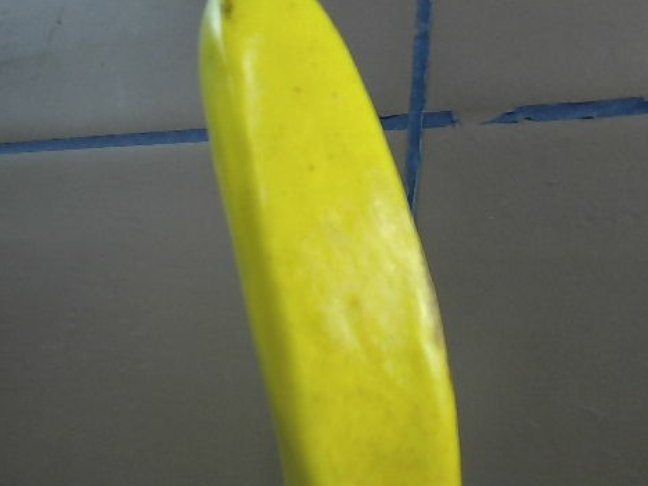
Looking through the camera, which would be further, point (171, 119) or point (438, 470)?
point (171, 119)

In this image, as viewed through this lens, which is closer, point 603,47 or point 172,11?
point 603,47

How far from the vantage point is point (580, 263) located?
0.349 meters

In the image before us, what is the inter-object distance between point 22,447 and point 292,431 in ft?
1.459

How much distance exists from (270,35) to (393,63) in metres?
0.300

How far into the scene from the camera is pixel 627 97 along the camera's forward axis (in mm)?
357

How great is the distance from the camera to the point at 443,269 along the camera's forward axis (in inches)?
14.88

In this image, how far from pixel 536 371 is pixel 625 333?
49 mm

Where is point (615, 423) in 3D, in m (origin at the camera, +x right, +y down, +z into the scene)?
(0.149, 0.092, 0.327)

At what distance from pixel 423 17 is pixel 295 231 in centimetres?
33.3

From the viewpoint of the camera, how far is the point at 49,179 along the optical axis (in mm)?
524

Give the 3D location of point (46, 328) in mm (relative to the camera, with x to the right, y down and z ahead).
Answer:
(-218, 67, 495)

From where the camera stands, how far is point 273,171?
0.406 feet

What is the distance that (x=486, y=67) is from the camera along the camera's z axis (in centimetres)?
39.2

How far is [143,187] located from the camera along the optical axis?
0.482 meters

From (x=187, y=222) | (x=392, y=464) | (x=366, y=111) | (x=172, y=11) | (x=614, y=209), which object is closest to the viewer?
(x=392, y=464)

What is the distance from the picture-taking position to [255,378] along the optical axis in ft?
1.353

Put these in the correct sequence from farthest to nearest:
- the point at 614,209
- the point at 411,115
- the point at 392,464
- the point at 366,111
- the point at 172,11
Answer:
the point at 172,11
the point at 411,115
the point at 614,209
the point at 366,111
the point at 392,464

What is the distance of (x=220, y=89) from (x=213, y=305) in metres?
0.320

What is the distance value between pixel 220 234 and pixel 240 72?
1.061 ft

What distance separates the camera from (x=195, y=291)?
445 millimetres

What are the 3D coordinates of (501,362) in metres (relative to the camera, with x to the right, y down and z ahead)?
(0.098, 0.066, 0.354)

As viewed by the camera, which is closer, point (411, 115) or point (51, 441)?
point (411, 115)
